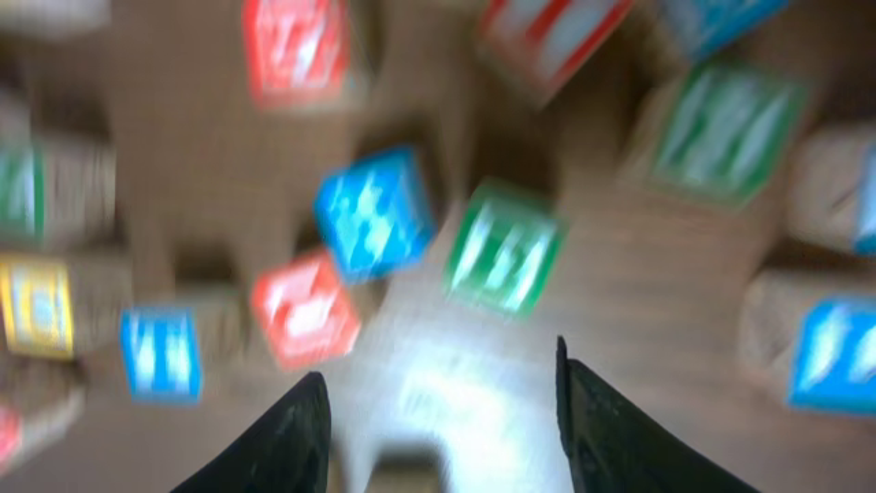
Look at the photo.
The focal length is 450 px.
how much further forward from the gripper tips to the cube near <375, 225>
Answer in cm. I'd say 5.4 cm.
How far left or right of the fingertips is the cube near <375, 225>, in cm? Just about 1.8 cm to the left.
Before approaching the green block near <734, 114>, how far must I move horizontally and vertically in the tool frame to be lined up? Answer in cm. Go 7.8 cm to the right and 5.4 cm up.
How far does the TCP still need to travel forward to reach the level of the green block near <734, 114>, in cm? Roughly 4.7 cm ahead of the tips.
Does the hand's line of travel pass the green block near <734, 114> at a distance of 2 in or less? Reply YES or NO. NO.
